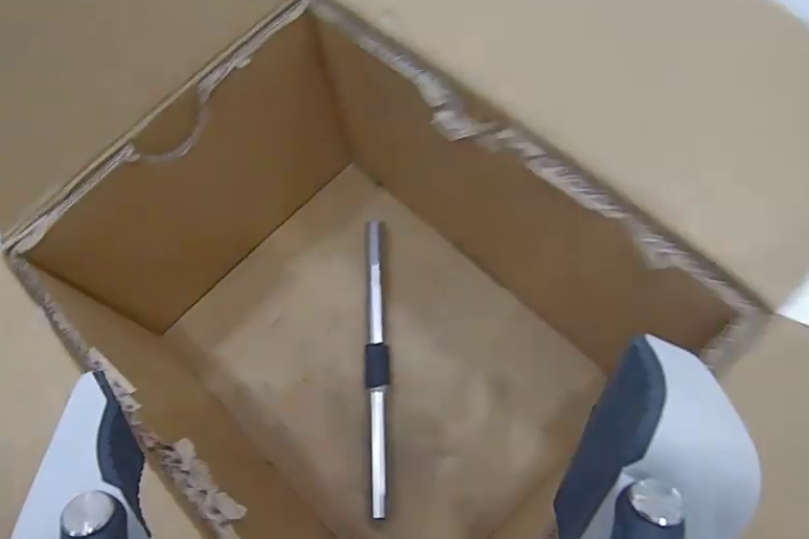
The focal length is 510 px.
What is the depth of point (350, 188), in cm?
42.9
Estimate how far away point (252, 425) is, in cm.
37.9
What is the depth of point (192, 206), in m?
0.34
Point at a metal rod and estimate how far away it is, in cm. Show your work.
Pixel: (377, 353)
Edge pixels: (377, 221), (377, 519)
Apparent size = 519 - 221 = 298 px
True size ~ 22.0 cm
Distance from the camera = focal length * true size / apparent size = 510 * 22.0 / 298 = 37.7 cm
